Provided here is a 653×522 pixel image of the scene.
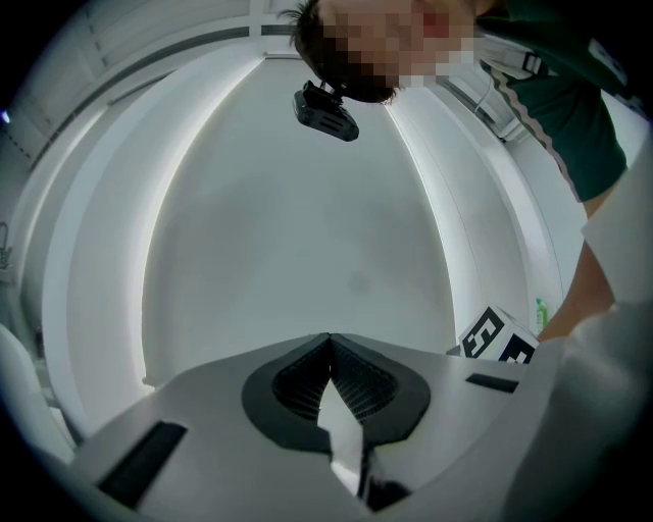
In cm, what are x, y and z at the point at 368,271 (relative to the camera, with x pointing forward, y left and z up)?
(31.8, -8.5, -2.6)

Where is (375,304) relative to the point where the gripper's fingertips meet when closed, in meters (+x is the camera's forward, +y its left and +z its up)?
(0.193, -0.090, -0.039)

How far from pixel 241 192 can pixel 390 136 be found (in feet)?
1.878

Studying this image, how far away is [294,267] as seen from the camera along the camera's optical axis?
291mm

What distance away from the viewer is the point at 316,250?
30.7 centimetres

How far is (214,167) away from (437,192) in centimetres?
63.4

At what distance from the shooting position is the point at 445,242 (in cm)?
38.0

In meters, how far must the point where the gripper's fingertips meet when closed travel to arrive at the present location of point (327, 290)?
0.182

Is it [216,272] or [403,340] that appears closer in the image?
[216,272]

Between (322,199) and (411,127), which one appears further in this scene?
(411,127)

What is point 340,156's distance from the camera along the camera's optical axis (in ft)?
1.279

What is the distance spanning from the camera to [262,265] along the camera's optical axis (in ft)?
0.917

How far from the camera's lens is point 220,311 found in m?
0.244

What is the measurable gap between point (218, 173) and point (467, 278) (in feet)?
2.238

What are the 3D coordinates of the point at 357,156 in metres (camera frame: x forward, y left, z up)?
(0.403, -0.086, 0.306)

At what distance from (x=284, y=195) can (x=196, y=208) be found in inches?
8.13

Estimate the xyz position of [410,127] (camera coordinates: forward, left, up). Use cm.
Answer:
(45.5, -32.5, 52.2)

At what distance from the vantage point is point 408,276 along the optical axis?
0.335m

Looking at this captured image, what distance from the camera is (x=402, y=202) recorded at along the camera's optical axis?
389mm

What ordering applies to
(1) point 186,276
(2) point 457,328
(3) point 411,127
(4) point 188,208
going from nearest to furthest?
(1) point 186,276
(4) point 188,208
(2) point 457,328
(3) point 411,127

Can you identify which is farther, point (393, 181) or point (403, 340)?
point (393, 181)

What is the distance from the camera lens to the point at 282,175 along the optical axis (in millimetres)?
337

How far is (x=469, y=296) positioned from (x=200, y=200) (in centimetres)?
69.4

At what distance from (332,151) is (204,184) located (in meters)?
0.350

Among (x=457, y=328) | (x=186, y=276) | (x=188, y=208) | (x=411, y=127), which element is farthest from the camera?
(x=411, y=127)

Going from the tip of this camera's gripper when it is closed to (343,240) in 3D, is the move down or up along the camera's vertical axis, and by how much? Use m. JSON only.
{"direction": "up", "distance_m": 0.095}

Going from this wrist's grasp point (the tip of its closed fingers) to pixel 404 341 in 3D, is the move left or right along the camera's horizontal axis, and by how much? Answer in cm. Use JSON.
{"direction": "right", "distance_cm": 15.8}
